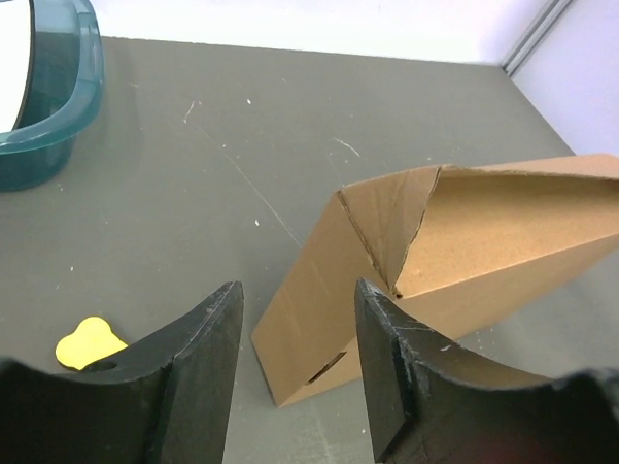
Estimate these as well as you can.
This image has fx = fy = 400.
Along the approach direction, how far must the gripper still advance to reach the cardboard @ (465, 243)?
0.04 m
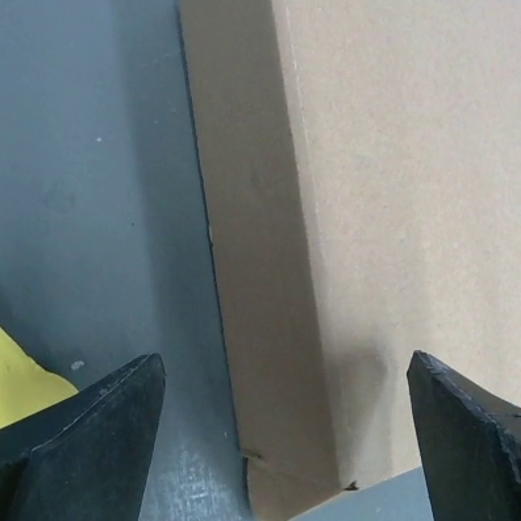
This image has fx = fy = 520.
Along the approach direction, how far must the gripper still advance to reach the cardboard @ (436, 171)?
0.07 m
